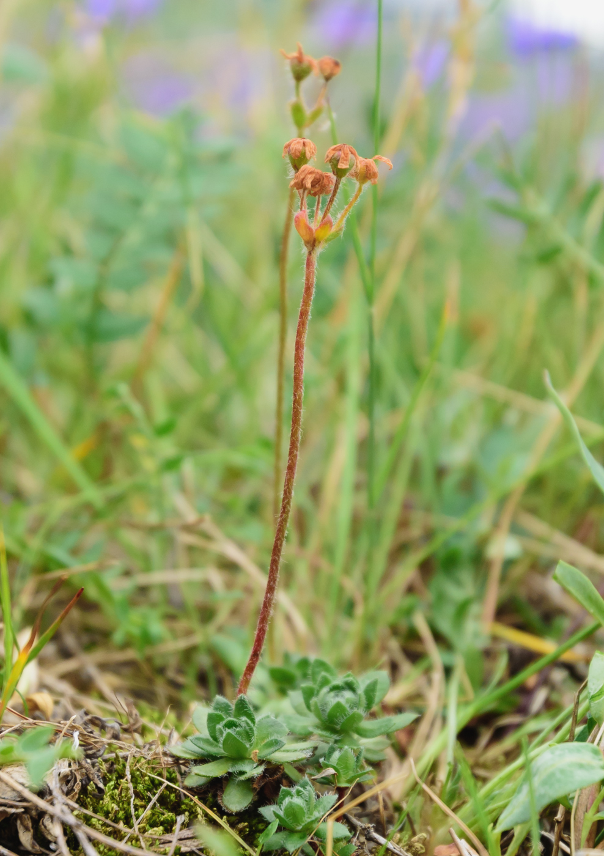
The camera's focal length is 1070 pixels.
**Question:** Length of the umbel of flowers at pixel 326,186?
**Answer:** Roughly 0.015 m.

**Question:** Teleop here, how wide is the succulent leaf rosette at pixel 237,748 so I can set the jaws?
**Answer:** Roughly 0.019 m.

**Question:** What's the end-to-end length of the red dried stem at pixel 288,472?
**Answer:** Roughly 0.061 m.

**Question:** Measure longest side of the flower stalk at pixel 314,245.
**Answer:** Roughly 0.073 m.

